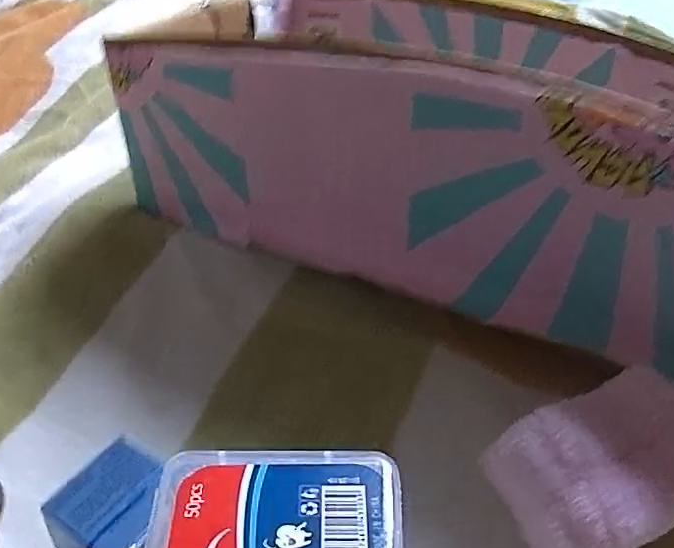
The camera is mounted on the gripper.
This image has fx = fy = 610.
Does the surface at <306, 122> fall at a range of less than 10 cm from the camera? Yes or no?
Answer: no
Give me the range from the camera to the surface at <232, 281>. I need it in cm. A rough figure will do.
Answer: Maybe 28 cm.
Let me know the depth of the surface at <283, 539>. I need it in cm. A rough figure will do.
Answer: Roughly 11 cm from the viewpoint.
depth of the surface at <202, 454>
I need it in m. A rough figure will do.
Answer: 0.12 m, roughly.
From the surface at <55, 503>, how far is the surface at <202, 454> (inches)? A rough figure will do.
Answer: ~3 in
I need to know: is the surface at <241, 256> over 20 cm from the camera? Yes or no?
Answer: yes
